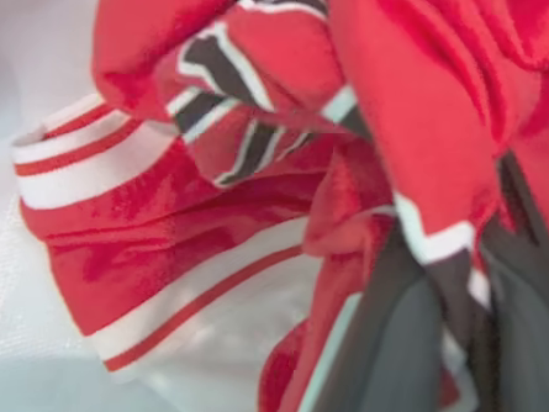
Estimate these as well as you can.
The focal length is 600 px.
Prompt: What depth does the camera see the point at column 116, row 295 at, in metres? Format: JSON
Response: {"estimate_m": 0.177}

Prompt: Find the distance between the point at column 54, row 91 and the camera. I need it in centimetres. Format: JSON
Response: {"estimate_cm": 18.4}

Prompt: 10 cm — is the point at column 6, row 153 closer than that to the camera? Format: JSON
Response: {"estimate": false}

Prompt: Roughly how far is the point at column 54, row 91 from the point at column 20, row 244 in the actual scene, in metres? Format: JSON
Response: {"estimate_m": 0.043}

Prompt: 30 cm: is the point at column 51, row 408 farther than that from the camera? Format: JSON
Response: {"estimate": false}

